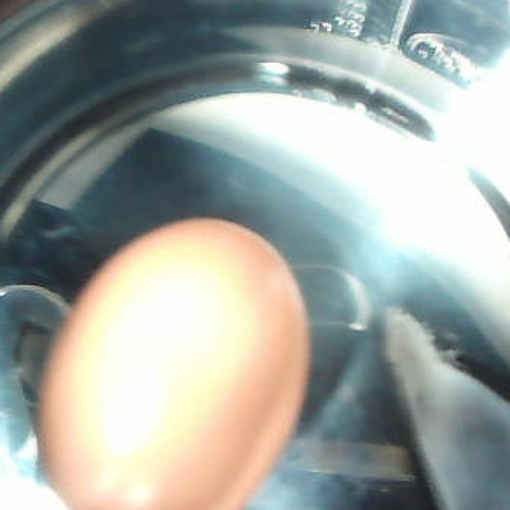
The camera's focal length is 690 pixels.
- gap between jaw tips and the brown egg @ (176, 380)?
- Around 1.5 inches, I'd say.
